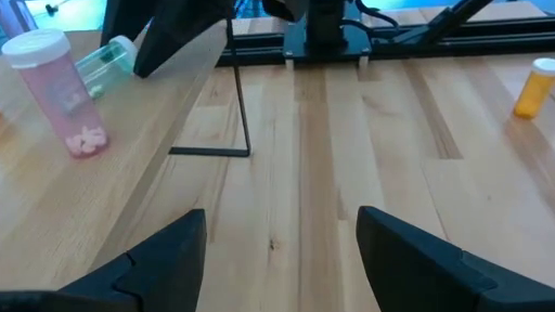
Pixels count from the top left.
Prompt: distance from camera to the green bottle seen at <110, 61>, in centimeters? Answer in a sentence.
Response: Looking through the camera, the green bottle seen at <110, 61> is about 23 centimeters away.

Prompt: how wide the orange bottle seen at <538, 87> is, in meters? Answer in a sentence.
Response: For the orange bottle seen at <538, 87>, the width is 0.03 meters.

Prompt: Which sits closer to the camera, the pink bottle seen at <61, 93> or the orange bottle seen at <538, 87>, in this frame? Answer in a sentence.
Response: Looking at the pink bottle seen at <61, 93> and the orange bottle seen at <538, 87>, the camera sits closer to the pink bottle.

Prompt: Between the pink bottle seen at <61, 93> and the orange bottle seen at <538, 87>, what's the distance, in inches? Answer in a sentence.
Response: The actual distance between the pink bottle seen at <61, 93> and the orange bottle seen at <538, 87> is close to 18 inches.

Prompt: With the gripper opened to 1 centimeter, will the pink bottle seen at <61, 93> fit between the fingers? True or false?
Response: false

